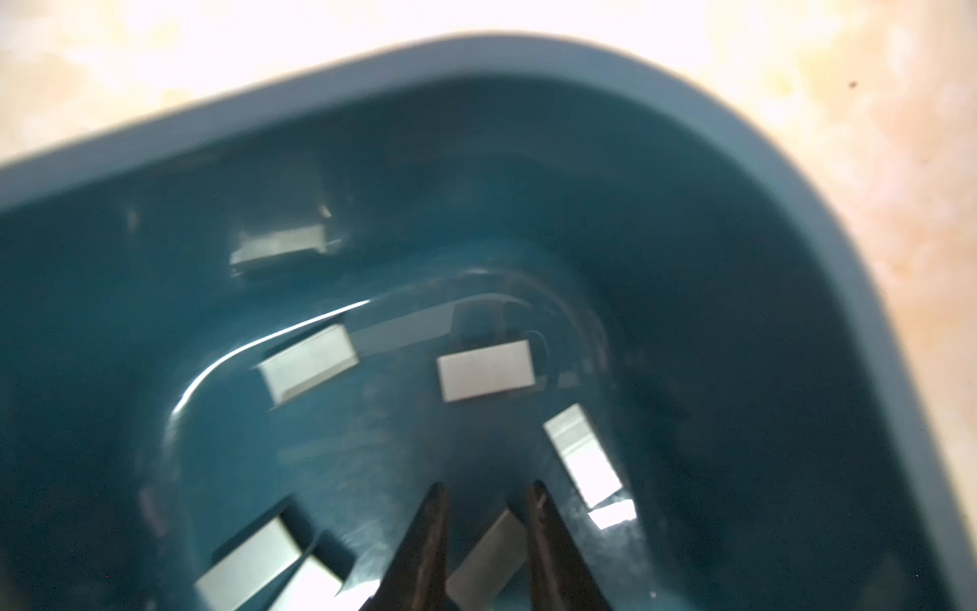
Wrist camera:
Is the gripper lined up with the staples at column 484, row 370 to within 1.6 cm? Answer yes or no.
no

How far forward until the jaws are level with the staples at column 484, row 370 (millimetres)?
Still 19 mm.

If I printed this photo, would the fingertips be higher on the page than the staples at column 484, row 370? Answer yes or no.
No.

